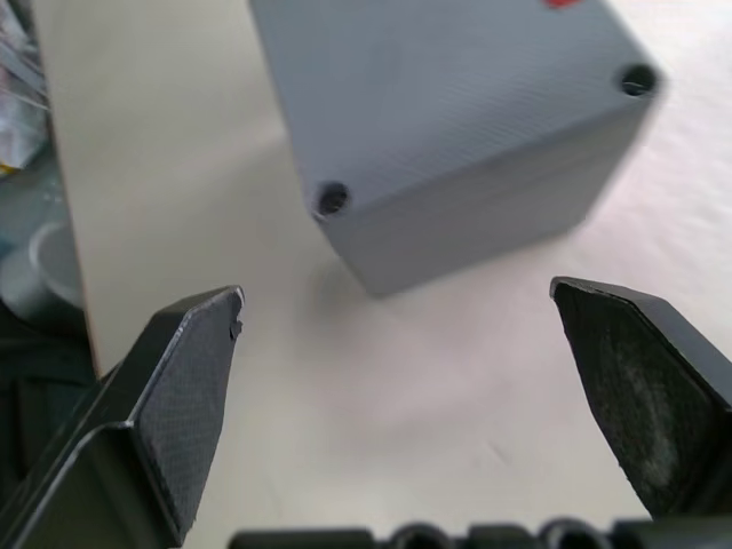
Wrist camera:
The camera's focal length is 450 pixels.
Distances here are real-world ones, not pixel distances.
1. How far are the spot at pixel x=493, y=182 and the spot at pixel x=523, y=22 from each other? Tell me briefly.
Estimated: 1.3 inches.
2. Say whether the spot at pixel x=388, y=184 is located less than 4.8 inches from the camera that shot this.
Yes
3. Is the distance from the camera to the spot at pixel x=176, y=520 smaller than the distance from the camera to the spot at pixel x=493, y=182?
Yes
4. From where this photo was taken, how far away is the spot at pixel x=523, y=22? Tell me briefly.
The depth is 3.5 inches.
